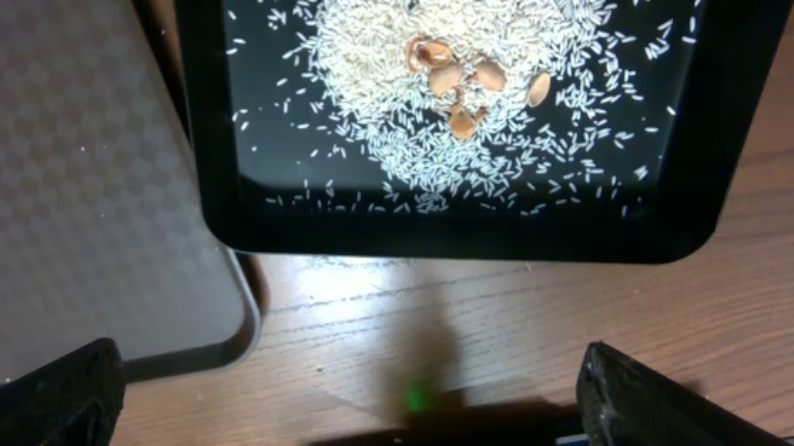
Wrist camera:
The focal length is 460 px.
Q: how much sideways and how much vertical for the gripper to target the black tray seen at (712, 74)
A: 18.6 cm to the left, then 3.8 cm up B: 18.6 cm to the right, then 3.8 cm down C: 18.6 cm to the right, then 3.8 cm up D: 18.6 cm to the left, then 3.8 cm down
A: C: 18.6 cm to the right, then 3.8 cm up
Q: Let me know the depth of the black tray seen at (712, 74).
A: 49.0 cm B: 33.8 cm C: 23.3 cm
A: C: 23.3 cm
